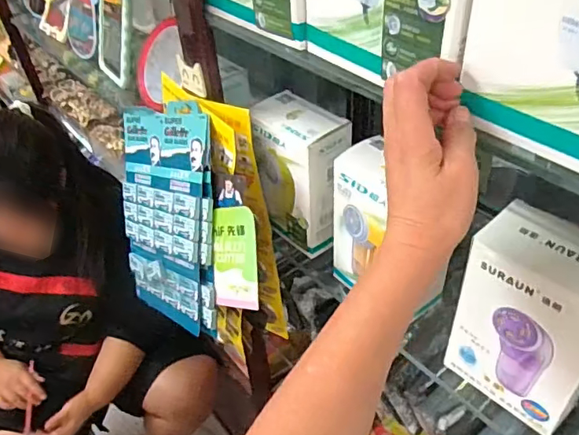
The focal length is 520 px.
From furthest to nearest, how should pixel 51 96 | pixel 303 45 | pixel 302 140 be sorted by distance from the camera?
1. pixel 51 96
2. pixel 302 140
3. pixel 303 45

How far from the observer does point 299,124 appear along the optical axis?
615 mm

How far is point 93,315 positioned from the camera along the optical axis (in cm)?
116.4

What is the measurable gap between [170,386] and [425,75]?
1048 mm

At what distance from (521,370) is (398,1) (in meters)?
0.339

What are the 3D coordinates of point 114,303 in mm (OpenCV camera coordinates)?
(-399, 195, 1169)

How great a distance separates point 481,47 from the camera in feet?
1.137

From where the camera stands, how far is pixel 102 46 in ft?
3.823

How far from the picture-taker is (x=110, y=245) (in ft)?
3.711

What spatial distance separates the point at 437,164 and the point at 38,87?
1.611 metres

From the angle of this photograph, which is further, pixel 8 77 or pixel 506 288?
pixel 8 77

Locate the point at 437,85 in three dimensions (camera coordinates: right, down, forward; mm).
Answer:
(103, -92, 372)

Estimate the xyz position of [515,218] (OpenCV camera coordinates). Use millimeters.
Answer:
(194, 1, 460)

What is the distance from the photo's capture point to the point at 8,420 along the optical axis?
1154 millimetres

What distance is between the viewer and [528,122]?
34.8 cm

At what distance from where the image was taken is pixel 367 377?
1.041 feet

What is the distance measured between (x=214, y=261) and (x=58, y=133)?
536mm

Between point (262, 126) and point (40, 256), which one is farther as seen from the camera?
point (40, 256)

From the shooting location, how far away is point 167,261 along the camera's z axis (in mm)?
706

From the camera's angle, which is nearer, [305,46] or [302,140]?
[305,46]

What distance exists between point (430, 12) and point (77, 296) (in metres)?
1.009

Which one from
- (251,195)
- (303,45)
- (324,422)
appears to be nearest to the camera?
(324,422)

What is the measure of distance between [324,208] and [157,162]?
23.7 centimetres
